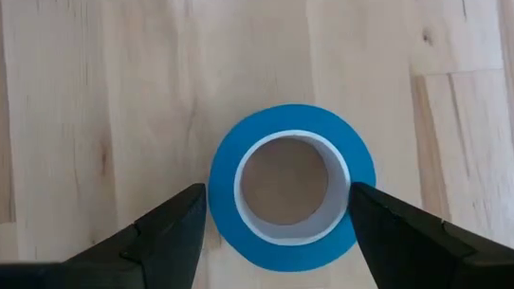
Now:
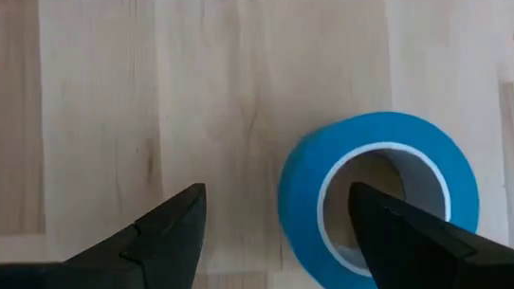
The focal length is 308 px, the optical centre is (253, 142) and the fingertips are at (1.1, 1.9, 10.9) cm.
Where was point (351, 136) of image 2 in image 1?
[262, 126]
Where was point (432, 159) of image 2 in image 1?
[334, 145]
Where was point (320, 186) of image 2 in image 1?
[236, 167]
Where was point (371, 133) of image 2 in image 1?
[279, 122]
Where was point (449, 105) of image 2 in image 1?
[365, 98]
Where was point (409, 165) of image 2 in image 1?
[321, 150]
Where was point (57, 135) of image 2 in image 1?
[23, 137]
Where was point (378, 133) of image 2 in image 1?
[286, 122]
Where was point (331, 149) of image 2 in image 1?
[246, 137]
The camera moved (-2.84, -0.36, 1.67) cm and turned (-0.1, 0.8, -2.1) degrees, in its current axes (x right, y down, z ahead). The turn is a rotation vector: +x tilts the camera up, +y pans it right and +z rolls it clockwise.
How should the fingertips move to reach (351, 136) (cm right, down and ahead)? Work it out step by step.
In image 1: (262, 126)
Lens distortion: small
Corrected for the turn = (262, 126) rotated by (0.1, -0.8, 2.1) degrees = (258, 126)
Shift in x = 258 - 351 = -93 px
Pixels from centre = 258 - 253 = 5 px
Depth = (focal length × move right - pixels from centre × move ahead) / shift = (308 × (-2.84) - 5 × 1.67) / (-93) = (-874.72 - 8.35) / (-93) = -883.07 / (-93) = 9.5 cm
Right of the camera = (x - centre x) × depth / focal length = (351 - 253) × 9.5 / 308 = 3.0 cm
Down from the camera = (y - centre y) × depth / focal length = (136 - 142) × 9.5 / 308 = -0.2 cm
From the fingertips = (right, down, depth) - fingertips = (3.0, -0.2, 9.5) - (1.1, 1.9, 10.9) = (1.9, -2.1, -1.4) cm
Between the fingers? no
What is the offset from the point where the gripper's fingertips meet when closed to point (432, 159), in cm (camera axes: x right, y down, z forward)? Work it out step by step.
In image 1: (334, 145)
Lens distortion: small
Corrected for the turn = (334, 145) rotated by (0.1, -0.8, 2.1) degrees = (329, 147)
Shift in x = 329 - 432 = -103 px
Pixels from centre = 329 - 253 = 76 px
Depth = (focal length × move right - pixels from centre × move ahead) / shift = (308 × (-2.84) - 76 × 1.67) / (-103) = (-874.72 - 126.92) / (-103) = -1001.64 / (-103) = 9.7 cm
Right of the camera = (x - centre x) × depth / focal length = (432 - 253) × 9.7 / 308 = 5.6 cm
Down from the camera = (y - centre y) × depth / focal length = (159 - 142) × 9.7 / 308 = 0.5 cm
From the fingertips = (right, down, depth) - fingertips = (5.6, 0.5, 9.7) - (1.1, 1.9, 10.9) = (4.5, -1.4, -1.2) cm
Between the fingers? maybe
